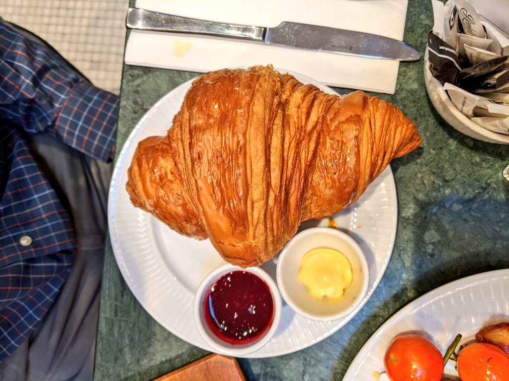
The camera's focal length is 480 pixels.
The length of the croissant located at (262, 159) is what?
17.9 cm
The length of the butter knife located at (280, 36) is what?
22.2 cm
Judging by the image, how wide do you think the white ceramic plate located at (191, 259) is?
21.2 cm
Can you estimate how wide the shirt cuff located at (89, 120) actually is?
7.1 cm
Let's figure out how wide the butter knife located at (280, 36) is.
1.7 cm
